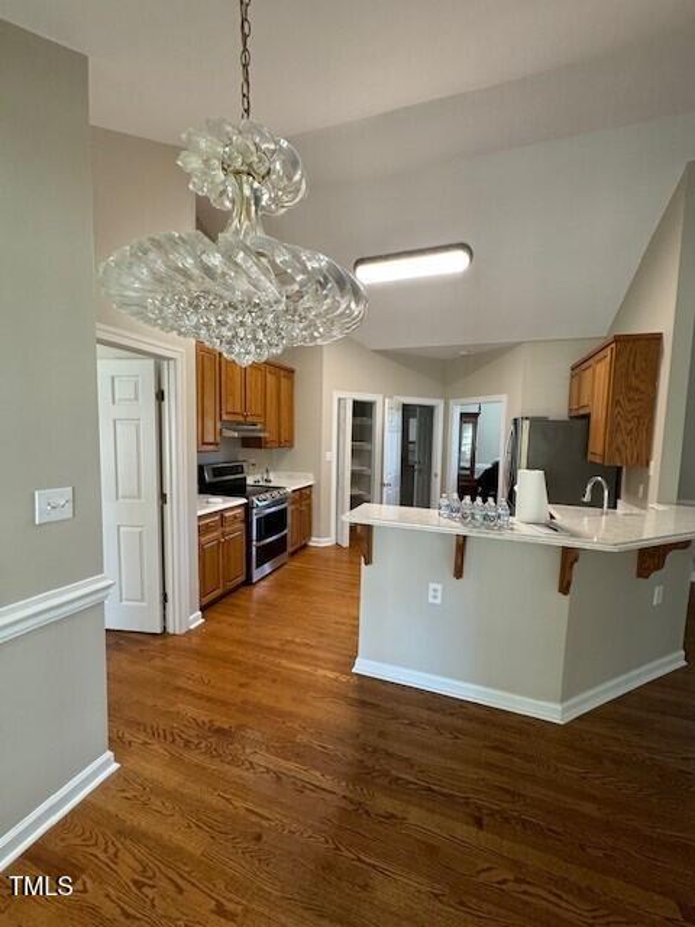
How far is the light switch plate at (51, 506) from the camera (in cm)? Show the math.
Opposite edges: (34, 506), (73, 506)
Actual span ~ 15.1 cm
Span in pixels = 73 - 34 = 39 px
Focal length ~ 420 px
Distance = focal length * actual span / span in pixels = 420 * 15.1 / 39 = 162.6 cm
